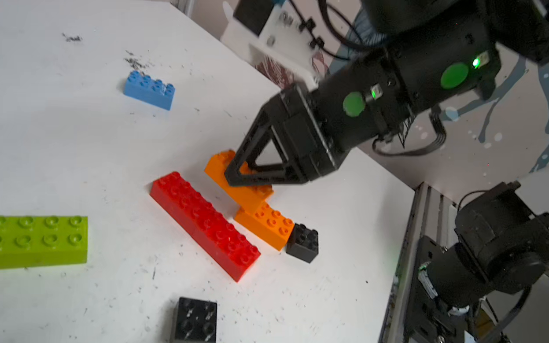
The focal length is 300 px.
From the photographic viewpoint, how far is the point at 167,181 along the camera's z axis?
0.303 meters

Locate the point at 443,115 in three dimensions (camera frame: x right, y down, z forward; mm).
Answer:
(327, -98, 612)

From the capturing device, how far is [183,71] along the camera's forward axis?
0.535 m

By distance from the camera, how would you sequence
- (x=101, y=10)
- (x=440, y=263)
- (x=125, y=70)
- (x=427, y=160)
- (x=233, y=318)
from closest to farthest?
1. (x=233, y=318)
2. (x=440, y=263)
3. (x=125, y=70)
4. (x=101, y=10)
5. (x=427, y=160)

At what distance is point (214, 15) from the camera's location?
2.572ft

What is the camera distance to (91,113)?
0.352 metres

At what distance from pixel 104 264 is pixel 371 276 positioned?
1.008 ft

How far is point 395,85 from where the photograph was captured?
0.686 ft

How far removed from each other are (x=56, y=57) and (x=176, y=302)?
0.366 metres

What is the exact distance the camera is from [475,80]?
19.8 cm

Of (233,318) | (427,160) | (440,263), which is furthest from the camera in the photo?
(427,160)

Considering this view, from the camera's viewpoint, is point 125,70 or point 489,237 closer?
point 489,237

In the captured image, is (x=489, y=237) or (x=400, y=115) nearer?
(x=400, y=115)

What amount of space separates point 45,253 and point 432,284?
422 millimetres

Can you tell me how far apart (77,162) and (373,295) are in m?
0.358

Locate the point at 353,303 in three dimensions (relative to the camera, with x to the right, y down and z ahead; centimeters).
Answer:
(8.8, 14.1, 33.1)

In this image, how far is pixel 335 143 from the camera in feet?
0.759

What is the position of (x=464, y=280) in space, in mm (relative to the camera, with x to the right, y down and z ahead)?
(225, 123, 359)

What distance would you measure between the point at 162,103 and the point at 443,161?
560 mm

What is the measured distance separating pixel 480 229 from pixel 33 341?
1.376 ft

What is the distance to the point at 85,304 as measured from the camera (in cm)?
20.5

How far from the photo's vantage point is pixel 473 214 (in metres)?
0.351

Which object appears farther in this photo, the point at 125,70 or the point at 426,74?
the point at 125,70
